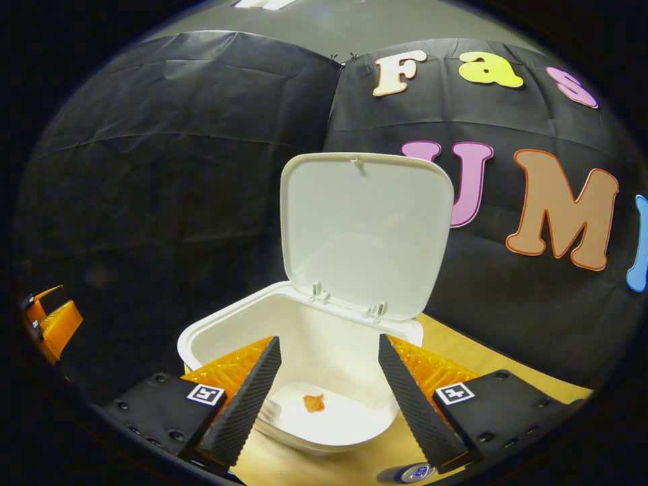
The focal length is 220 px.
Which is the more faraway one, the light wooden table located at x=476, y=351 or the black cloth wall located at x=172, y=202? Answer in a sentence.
I think the black cloth wall.
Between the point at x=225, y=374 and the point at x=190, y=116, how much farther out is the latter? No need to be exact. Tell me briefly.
Roughly 49 cm farther from the camera.
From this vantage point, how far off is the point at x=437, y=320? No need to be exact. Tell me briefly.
Estimated at 58 cm.
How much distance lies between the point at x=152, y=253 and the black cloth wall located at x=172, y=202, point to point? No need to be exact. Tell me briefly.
About 21 cm.
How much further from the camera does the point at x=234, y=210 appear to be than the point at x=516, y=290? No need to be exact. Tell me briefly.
36 cm, approximately.
